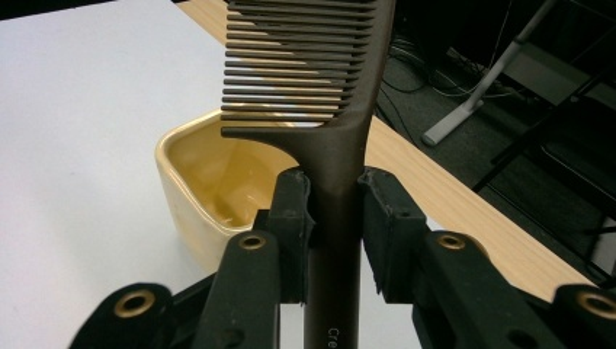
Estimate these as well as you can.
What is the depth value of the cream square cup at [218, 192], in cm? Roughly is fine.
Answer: The z-distance from the camera to the cream square cup at [218, 192] is 26 cm.
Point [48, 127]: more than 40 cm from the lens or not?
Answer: No.
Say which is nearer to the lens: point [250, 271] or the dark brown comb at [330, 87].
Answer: Between point [250, 271] and the dark brown comb at [330, 87], the one more in the foreground is point [250, 271].
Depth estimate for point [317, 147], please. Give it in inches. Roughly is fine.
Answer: The camera is separated from point [317, 147] by 4 in.
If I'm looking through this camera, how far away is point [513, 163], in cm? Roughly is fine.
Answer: The depth of point [513, 163] is 138 cm.
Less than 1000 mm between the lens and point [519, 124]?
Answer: No.
